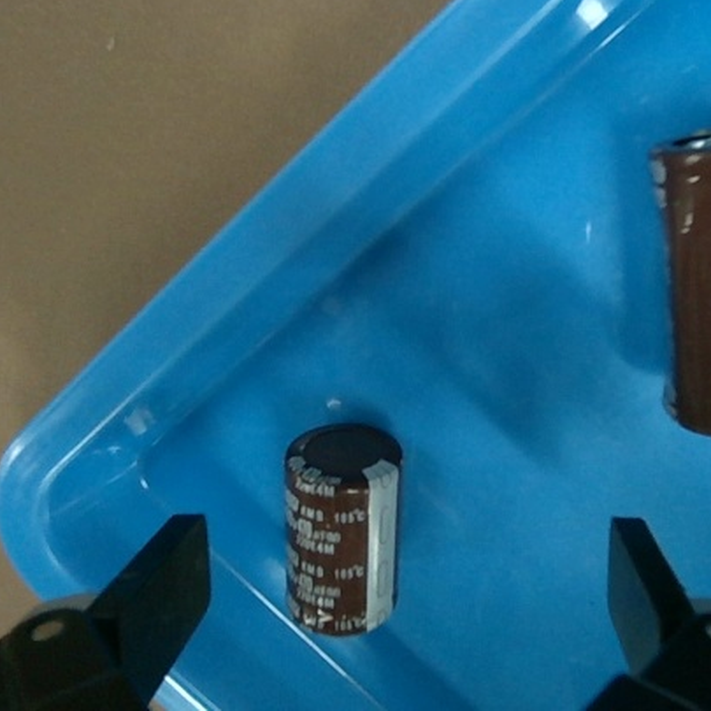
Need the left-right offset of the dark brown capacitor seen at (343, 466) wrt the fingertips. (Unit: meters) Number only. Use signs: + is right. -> -0.016
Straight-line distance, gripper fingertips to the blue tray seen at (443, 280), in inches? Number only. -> 2.6
